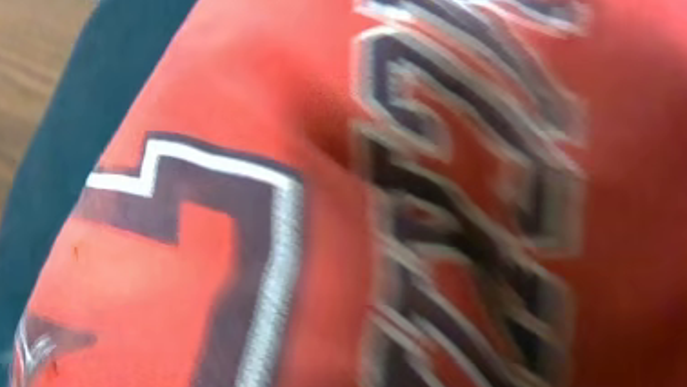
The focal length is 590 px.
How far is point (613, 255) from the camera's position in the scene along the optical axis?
88 mm

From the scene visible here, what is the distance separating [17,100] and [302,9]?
7.91 inches

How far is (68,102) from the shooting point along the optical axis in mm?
138

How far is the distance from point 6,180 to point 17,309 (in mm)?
142

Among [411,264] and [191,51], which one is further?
[191,51]

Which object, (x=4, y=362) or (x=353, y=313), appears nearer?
(x=353, y=313)

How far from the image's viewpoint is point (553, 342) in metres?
0.090

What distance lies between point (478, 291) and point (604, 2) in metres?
0.051

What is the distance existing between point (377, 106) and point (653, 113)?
0.041 metres

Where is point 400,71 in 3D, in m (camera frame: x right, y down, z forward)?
(0.009, -0.020, 0.100)

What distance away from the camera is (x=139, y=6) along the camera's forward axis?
0.145 meters

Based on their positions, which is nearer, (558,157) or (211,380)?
(211,380)

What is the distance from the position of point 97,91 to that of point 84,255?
0.061 metres

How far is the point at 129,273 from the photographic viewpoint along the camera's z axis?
3.27 inches

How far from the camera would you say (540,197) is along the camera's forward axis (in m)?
0.092

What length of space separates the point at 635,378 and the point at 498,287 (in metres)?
0.023

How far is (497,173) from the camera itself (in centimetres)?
9.4

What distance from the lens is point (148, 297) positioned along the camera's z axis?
80 mm

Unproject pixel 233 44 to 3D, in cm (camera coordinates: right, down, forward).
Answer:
(-2.0, -2.6, 10.5)

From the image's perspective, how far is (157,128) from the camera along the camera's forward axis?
0.319 ft

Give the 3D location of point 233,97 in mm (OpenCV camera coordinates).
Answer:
(-18, -16, 98)
